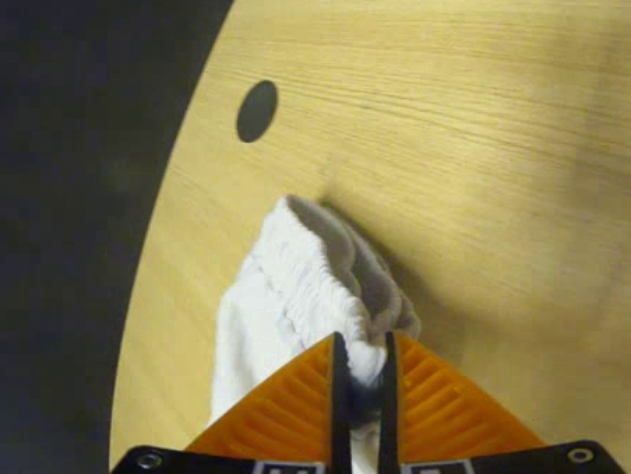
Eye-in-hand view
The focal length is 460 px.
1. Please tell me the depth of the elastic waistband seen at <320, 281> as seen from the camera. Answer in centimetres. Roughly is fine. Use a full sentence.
From where the picture was taken, the elastic waistband seen at <320, 281> is about 17cm away.
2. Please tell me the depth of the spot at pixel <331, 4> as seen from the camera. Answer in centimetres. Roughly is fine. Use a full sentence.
From where the picture was taken, the spot at pixel <331, 4> is about 30cm away.
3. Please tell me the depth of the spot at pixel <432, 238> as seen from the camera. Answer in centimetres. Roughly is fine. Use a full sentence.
From where the picture was taken, the spot at pixel <432, 238> is about 21cm away.
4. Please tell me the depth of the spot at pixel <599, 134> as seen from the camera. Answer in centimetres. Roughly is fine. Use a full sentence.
From where the picture was taken, the spot at pixel <599, 134> is about 16cm away.
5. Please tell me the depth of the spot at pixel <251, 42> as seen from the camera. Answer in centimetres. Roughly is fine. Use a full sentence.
From where the picture was taken, the spot at pixel <251, 42> is about 36cm away.
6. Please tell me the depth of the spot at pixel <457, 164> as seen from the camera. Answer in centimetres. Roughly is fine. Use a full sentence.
From where the picture was taken, the spot at pixel <457, 164> is about 21cm away.
